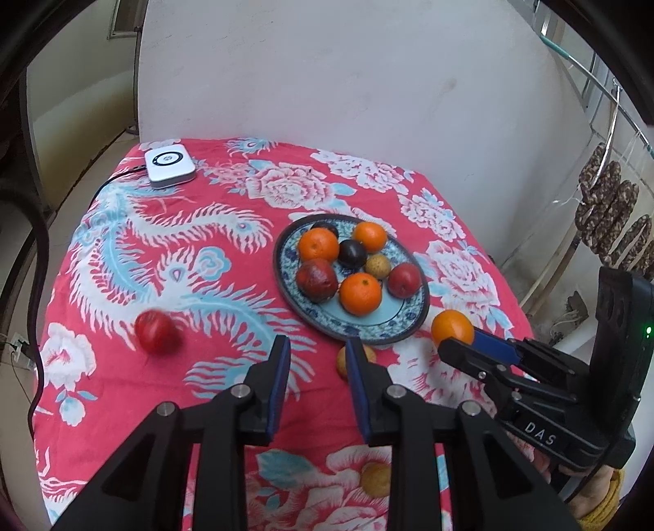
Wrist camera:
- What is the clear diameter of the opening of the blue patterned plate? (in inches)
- 5.4 inches
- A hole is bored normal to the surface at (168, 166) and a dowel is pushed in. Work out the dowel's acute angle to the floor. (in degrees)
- 87 degrees
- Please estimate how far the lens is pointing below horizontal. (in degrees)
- 45 degrees
